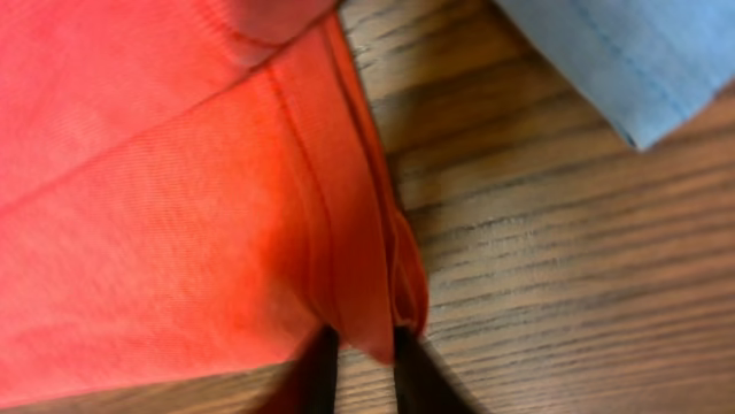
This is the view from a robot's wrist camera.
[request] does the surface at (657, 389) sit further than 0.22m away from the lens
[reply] Nope
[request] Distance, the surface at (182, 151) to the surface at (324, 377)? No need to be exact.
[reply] Around 6cm
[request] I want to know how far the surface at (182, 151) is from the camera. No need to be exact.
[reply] Around 9cm
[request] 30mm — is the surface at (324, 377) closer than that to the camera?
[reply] Nope
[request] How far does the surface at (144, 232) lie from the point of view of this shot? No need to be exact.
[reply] Around 10cm
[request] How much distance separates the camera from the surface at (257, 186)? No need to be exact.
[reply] Around 9cm
